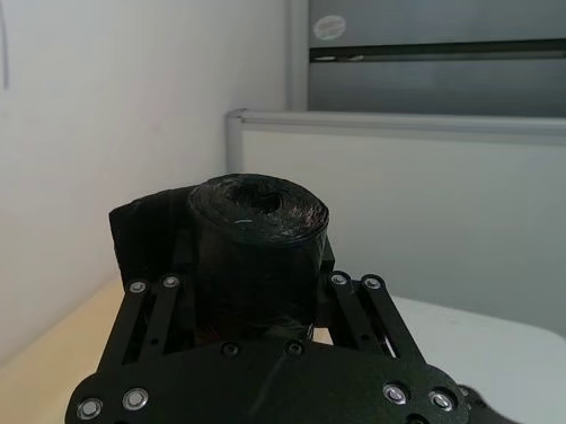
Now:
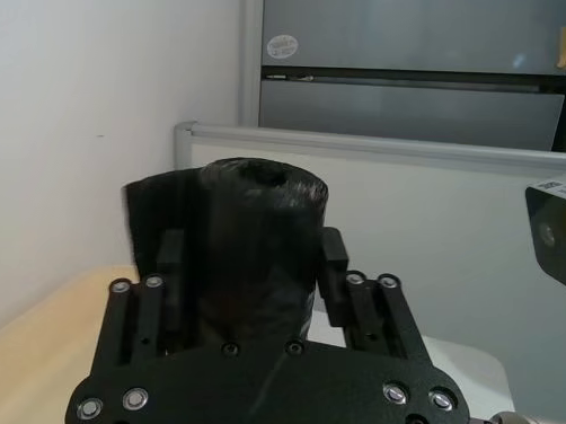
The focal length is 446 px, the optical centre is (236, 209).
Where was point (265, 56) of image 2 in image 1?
[313, 39]
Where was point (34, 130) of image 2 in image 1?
[95, 125]
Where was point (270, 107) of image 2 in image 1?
[319, 88]
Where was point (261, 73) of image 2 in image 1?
[309, 56]
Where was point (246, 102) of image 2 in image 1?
[295, 85]
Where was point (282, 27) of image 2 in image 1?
[329, 8]
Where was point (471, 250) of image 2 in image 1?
[535, 228]
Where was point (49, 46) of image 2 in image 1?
[105, 45]
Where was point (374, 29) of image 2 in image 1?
[426, 2]
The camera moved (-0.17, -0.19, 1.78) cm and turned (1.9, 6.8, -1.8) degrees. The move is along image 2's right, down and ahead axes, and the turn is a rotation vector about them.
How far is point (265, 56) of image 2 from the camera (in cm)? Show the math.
Same point in image 1: (313, 39)
Lens distortion: small
With the camera's turn undone = (313, 39) rotated by (-1.9, -6.8, 1.8) degrees = (264, 60)
Shift in y = 60 - 56 = 4 px, too small to triangulate
Depth by eye ≈ 109.3 cm
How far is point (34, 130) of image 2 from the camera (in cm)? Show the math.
Same point in image 1: (95, 125)
Lens distortion: small
With the camera's turn undone = (95, 125) rotated by (-1.9, -6.8, 1.8) degrees = (38, 131)
Shift in x = 38 - 34 = 4 px, too small to triangulate
Depth by eye ≈ 50.9 cm
